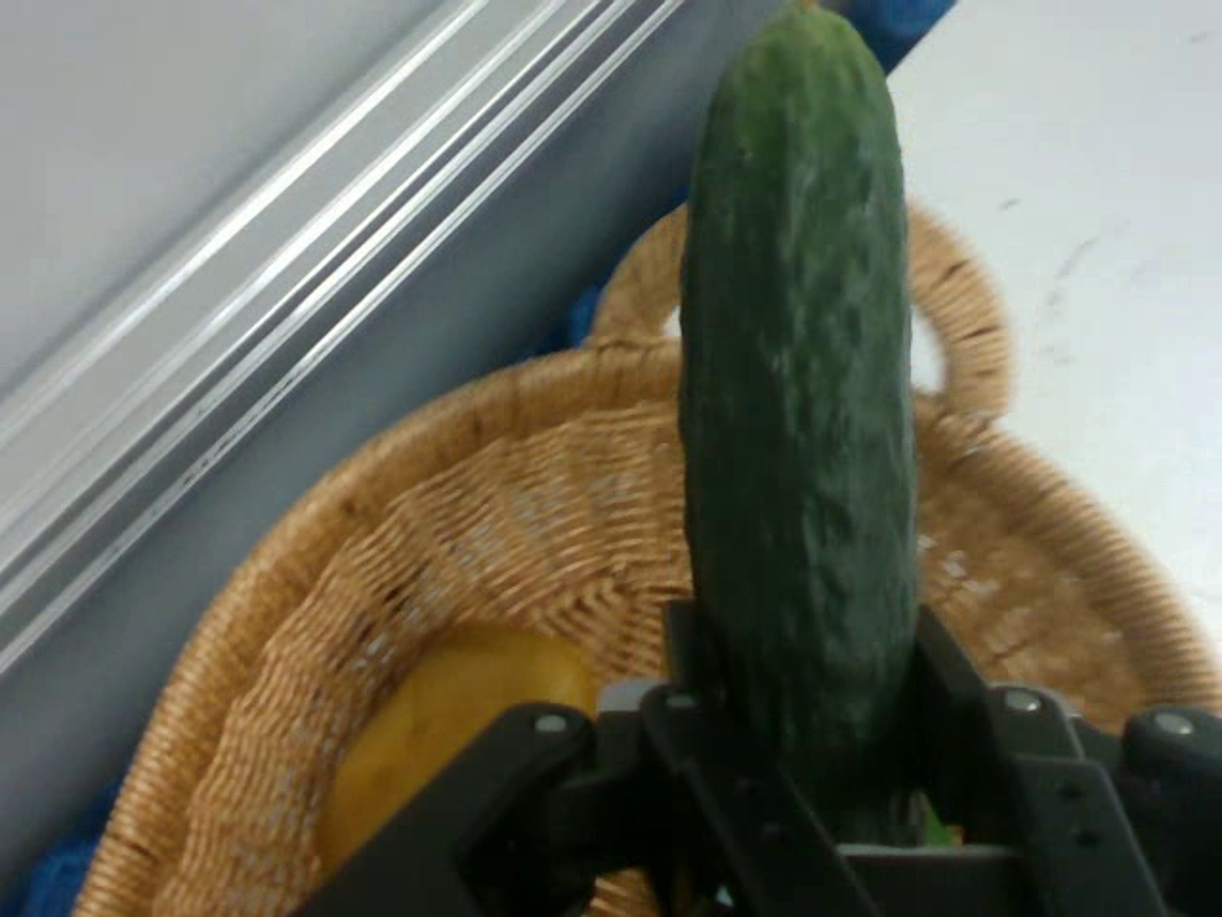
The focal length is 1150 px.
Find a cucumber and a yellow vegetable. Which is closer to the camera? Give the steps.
Cucumber: at (795, 402), depth ≈ 14.5 cm
Yellow vegetable: at (482, 669), depth ≈ 32.7 cm
Comparison: 14.5 < 32.7
Answer: cucumber
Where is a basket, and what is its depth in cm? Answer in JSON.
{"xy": [520, 501], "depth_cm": 34.6}
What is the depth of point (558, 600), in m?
0.359
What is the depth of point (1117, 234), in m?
0.472
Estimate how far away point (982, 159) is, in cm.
49.3
